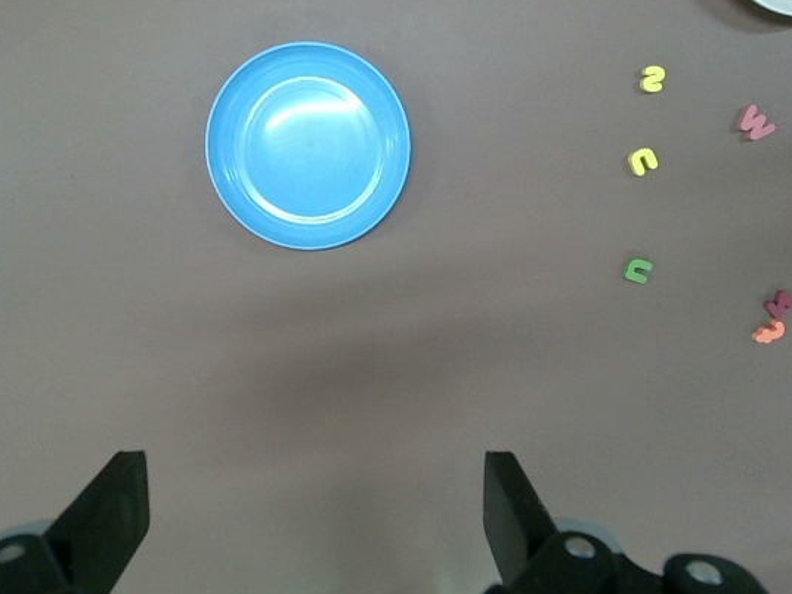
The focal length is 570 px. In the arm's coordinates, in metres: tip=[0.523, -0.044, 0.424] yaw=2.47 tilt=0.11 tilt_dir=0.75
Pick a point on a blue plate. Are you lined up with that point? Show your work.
Blue plate: pixel (309, 147)
Spot straight below the gripper: (349, 229)
Error right in the image ≈ -0.038 m
Error up in the image ≈ 0.081 m
Image right, in the arm's axes = (cos(yaw), sin(yaw)) = (cos(2.47), sin(2.47)) = (-0.783, 0.622)
Image up, in the arm's axes = (-sin(yaw), cos(yaw)) = (-0.622, -0.783)
Move = error right × image right + error up × image up = -0.038 × (-0.783, 0.622) + 0.081 × (-0.622, -0.783) = (-0.021, -0.087) m
New position = tip + move = (0.523, -0.044) + (-0.021, -0.087) = (0.502, -0.131) m
Distance to move = √((-0.021)² + (-0.087)²) = 0.089 m
Lined up (within 0.02 m)? 0.089 ≥ 0.02, so no
